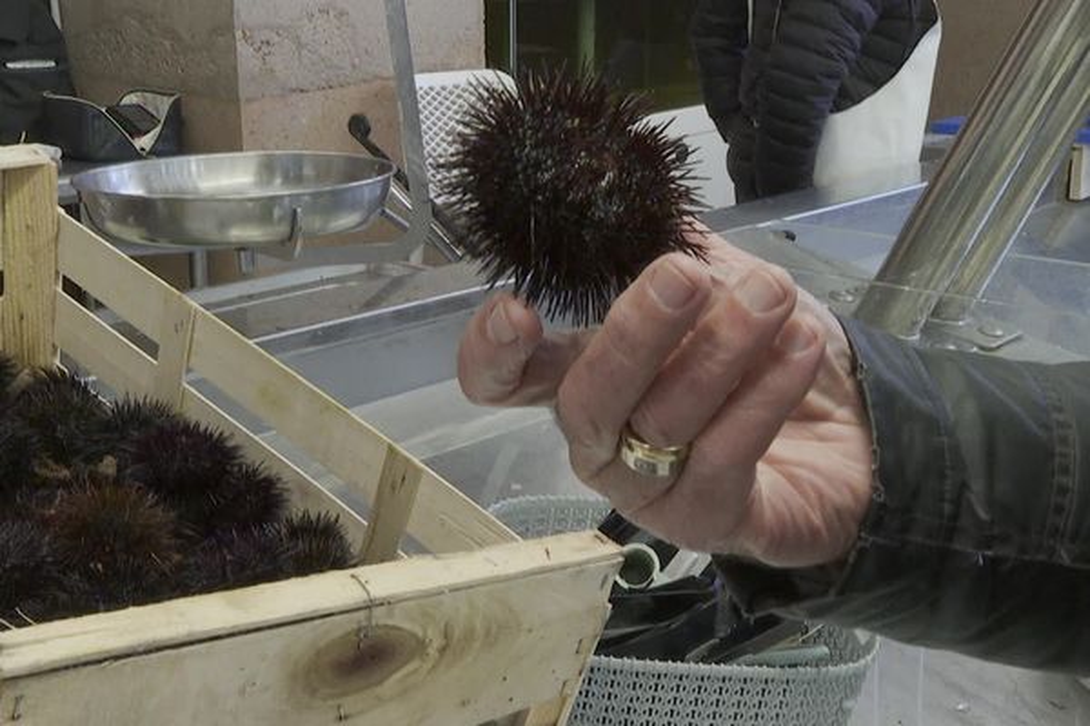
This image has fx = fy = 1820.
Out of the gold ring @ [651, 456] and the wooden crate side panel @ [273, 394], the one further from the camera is the wooden crate side panel.
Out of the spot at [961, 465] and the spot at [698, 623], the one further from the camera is the spot at [698, 623].
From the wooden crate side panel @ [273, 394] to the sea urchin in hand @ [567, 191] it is 24 centimeters.
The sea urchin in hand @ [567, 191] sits 59 centimeters from the camera.
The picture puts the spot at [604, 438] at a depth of 58 centimeters.
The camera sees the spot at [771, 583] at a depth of 66 centimeters.
